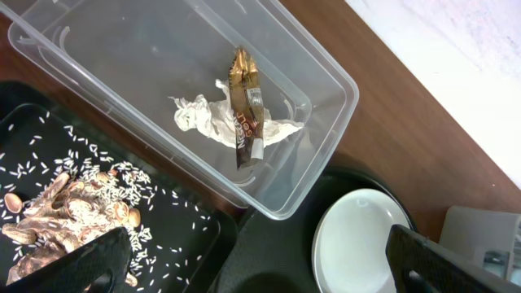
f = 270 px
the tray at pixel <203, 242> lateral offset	left 6.8 centimetres
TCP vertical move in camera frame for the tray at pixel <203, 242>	down
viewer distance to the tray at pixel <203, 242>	31.5 centimetres
